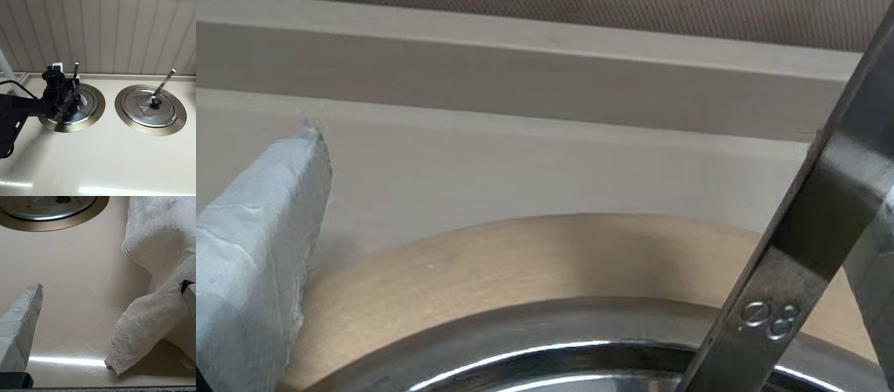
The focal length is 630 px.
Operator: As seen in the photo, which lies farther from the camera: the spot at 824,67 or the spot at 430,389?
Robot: The spot at 824,67
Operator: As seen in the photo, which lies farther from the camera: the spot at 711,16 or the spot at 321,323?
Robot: The spot at 711,16
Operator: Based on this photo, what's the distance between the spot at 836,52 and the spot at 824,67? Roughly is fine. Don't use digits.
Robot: One centimetre
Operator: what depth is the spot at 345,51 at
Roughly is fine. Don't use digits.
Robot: Twenty centimetres
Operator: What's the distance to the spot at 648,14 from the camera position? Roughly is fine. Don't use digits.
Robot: Twenty-two centimetres
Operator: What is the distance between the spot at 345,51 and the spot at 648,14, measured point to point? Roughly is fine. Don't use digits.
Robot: Ten centimetres
